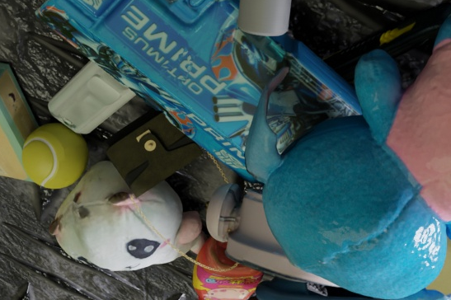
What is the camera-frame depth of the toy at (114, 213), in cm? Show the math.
Edge pixels: (54, 237), (202, 238)
Real size across the line of sight ≈ 15.1 cm
Apparent size = √((202 - 54)² + (238 - 237)²) = 148 px
Focal length ≈ 760 px
Depth = focal length · real size / apparent size = 760 · 15.1 / 148 = 77.5 cm
